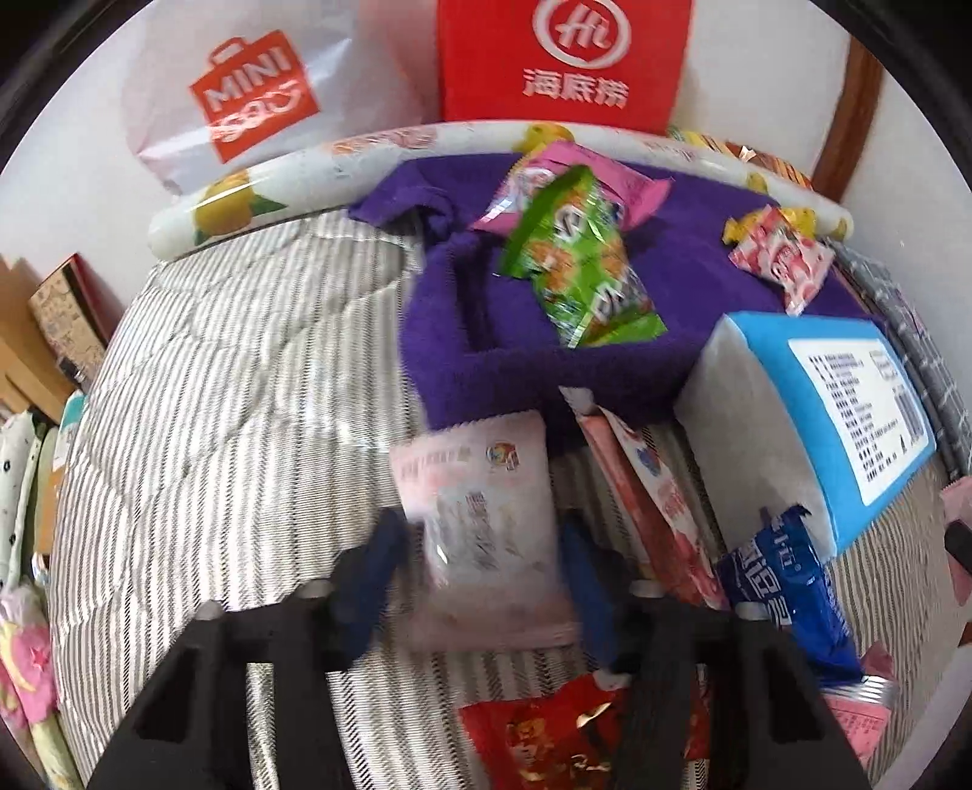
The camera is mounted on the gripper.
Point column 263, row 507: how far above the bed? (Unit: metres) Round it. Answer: 0.00 metres.
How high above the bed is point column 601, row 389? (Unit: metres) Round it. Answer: 0.03 metres.
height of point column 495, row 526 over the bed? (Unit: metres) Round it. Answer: 0.02 metres.
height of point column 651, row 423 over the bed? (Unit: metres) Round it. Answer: 0.00 metres.
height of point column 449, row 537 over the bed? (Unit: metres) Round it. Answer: 0.02 metres.
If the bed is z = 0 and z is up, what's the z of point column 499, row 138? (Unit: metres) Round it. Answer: 0.05 metres.
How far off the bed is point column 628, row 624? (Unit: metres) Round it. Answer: 0.05 metres.
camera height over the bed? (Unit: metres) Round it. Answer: 0.13 metres.
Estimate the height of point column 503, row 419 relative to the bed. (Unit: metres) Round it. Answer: 0.02 metres.
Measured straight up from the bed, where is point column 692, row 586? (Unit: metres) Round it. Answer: 0.03 metres.
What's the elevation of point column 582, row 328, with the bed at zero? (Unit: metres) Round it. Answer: 0.03 metres.
